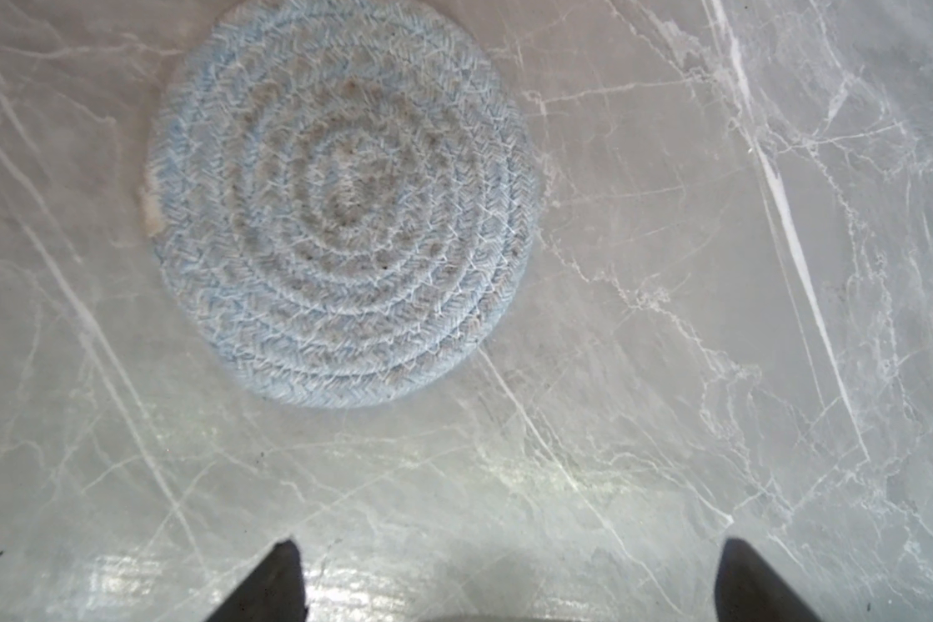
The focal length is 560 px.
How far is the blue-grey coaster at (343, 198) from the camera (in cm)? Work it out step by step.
Real size ≈ 10.3 cm
Edges: (175, 294), (504, 87)
Size in the image = √((504 − 175)² + (294 − 87)²) = 389 px
Distance = focal length × real size / size in the image = 560 × 10.3 / 389 = 14.8 cm
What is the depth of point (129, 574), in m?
0.150
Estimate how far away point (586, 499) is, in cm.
19.2
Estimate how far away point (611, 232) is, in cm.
18.7
